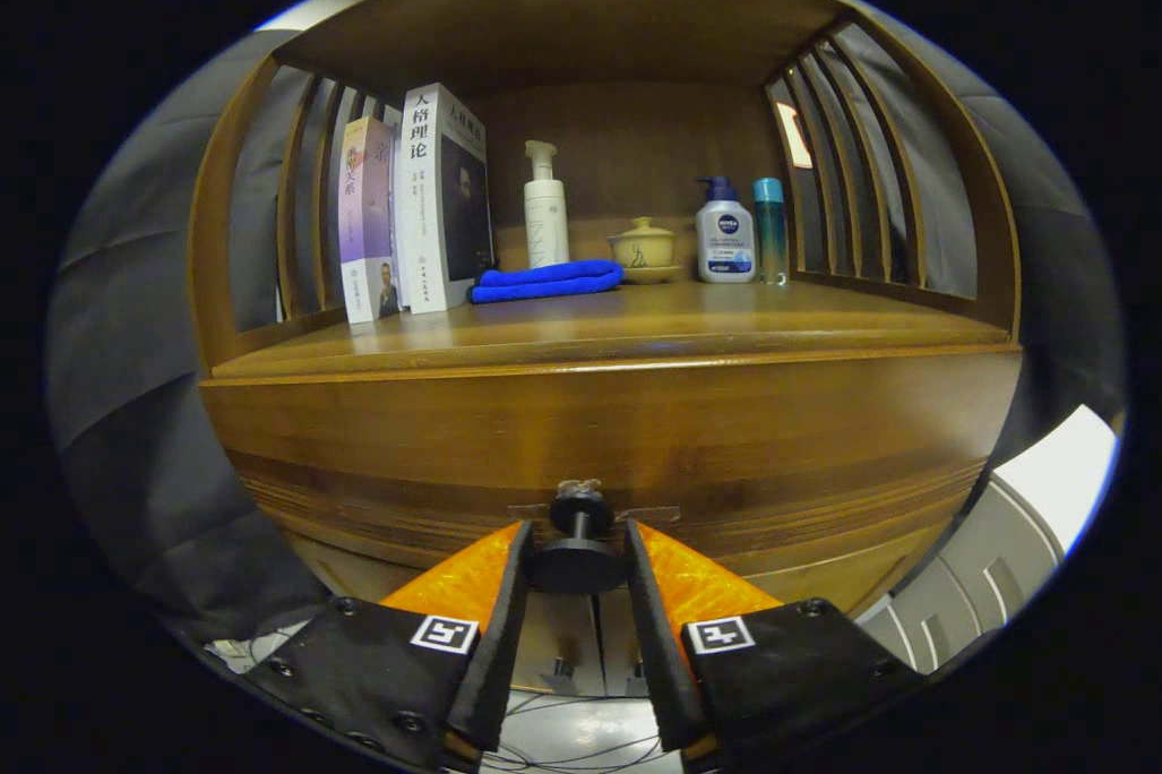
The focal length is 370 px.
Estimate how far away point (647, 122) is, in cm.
37.7
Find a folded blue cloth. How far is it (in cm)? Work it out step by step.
Pixel: (548, 281)
Endpoints: (473, 288), (623, 273)
Span in the image = √((623 − 473)² + (288 − 273)²) = 151 px
Real span ≈ 13.2 cm
Depth = focal length × real span ÷ span in the image = 370 × 13.2 ÷ 151 = 32.3 cm
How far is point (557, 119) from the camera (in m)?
0.382
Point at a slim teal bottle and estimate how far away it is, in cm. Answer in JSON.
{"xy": [769, 229], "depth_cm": 34.5}
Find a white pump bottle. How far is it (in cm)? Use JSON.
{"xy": [543, 208], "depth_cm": 33.6}
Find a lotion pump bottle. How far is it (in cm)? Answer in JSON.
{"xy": [724, 234], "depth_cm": 34.1}
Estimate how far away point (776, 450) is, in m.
0.142
